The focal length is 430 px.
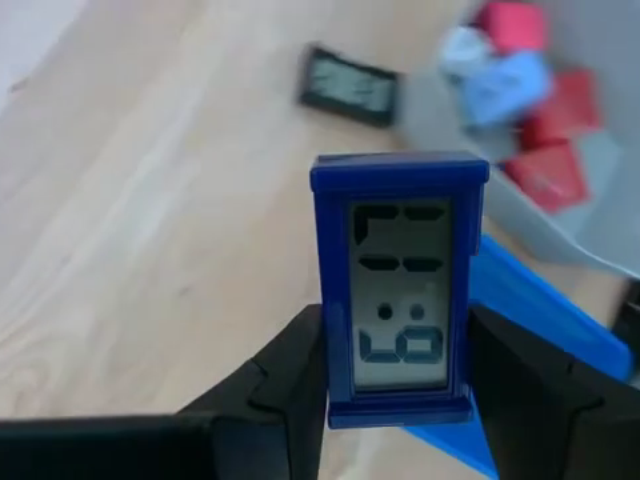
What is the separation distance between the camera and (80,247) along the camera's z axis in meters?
0.235

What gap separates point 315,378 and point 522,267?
0.197 metres

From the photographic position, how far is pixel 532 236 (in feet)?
0.922

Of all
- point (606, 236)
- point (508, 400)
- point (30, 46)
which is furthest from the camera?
point (606, 236)

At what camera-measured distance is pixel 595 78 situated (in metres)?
0.301

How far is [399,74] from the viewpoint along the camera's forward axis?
0.284 meters

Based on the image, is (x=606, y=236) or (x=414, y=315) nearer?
(x=414, y=315)

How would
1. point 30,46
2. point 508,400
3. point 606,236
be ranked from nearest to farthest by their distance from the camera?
1. point 508,400
2. point 30,46
3. point 606,236

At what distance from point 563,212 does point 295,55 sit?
0.737ft

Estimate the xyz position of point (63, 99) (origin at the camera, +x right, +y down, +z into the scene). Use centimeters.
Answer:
(-13.3, -7.3, 23.6)

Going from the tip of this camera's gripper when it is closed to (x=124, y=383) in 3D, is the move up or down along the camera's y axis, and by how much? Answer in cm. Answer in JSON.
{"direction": "down", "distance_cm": 5.7}

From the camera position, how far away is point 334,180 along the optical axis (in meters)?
0.082

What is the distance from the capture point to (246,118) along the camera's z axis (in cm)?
25.9

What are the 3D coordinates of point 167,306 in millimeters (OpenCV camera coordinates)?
(-84, 37, 245)

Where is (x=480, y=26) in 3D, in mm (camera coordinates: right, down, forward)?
(107, -142, 278)

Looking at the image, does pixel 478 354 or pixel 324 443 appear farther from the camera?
pixel 324 443

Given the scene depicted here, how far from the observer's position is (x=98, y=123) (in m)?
0.239

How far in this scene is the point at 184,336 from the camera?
0.809 ft

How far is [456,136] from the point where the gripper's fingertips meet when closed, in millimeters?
162

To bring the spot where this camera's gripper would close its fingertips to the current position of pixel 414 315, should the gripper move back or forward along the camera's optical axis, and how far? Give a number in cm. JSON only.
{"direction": "back", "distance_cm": 1.8}

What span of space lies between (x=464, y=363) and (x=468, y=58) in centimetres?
22.0

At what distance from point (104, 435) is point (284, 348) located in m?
0.046

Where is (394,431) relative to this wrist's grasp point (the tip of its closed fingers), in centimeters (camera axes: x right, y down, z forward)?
(3.0, 10.5, 16.8)

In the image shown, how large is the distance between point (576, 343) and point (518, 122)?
15.5 centimetres

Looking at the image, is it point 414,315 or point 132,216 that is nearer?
point 414,315

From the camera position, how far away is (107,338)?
0.237 m

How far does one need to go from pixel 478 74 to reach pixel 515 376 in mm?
228
